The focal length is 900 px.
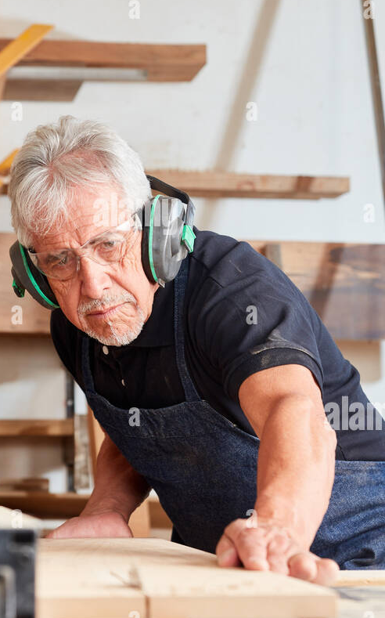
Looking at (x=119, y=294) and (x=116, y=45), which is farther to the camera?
(x=116, y=45)

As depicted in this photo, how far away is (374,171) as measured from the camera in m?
3.36

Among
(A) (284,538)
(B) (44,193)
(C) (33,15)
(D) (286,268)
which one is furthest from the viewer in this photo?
(C) (33,15)

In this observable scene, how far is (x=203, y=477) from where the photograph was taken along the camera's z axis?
67.6 inches

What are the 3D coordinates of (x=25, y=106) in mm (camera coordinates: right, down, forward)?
(-596, -724, 3163)

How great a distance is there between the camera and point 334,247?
272 centimetres

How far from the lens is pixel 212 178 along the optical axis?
2961mm

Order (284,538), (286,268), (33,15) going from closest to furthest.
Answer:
(284,538) → (286,268) → (33,15)

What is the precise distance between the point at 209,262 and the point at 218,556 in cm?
66

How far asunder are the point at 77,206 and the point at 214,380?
15.3 inches

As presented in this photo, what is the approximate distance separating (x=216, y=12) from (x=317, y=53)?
409mm

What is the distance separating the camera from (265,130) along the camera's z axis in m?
3.33

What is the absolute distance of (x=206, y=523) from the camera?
177 cm

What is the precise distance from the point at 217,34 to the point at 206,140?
0.41 m

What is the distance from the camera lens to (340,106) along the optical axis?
11.0 feet

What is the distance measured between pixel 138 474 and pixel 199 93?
5.80 ft

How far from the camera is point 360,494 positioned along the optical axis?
5.53ft

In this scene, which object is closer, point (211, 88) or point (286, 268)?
point (286, 268)

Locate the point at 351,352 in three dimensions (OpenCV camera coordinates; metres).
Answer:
(0.58, 0.16, 3.39)

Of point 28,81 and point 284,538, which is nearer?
point 284,538

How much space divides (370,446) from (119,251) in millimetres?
611

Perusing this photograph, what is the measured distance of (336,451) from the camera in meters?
1.73

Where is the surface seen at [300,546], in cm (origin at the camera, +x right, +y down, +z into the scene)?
(13, 28, 110)
